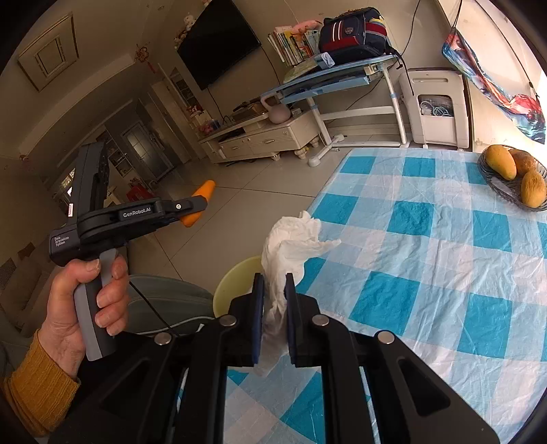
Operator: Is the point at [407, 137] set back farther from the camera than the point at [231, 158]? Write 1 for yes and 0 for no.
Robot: 0
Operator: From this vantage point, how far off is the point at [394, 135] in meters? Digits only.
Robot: 1.16
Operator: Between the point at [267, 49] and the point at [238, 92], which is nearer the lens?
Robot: point at [267, 49]
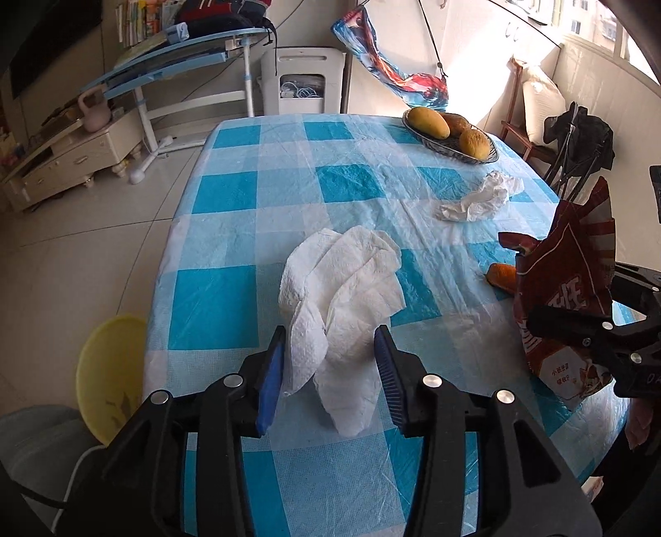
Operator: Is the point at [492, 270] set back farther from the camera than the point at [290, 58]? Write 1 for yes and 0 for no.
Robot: 0
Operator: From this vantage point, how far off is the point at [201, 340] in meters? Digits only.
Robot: 0.13
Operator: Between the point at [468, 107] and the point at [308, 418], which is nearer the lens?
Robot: point at [308, 418]
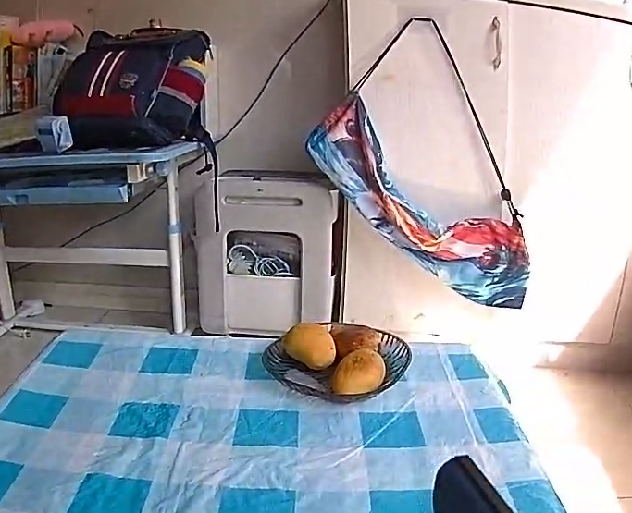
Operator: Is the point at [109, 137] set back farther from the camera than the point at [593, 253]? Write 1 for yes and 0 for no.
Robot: 0
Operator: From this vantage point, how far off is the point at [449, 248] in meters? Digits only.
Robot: 1.37
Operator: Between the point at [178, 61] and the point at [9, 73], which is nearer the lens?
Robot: point at [178, 61]
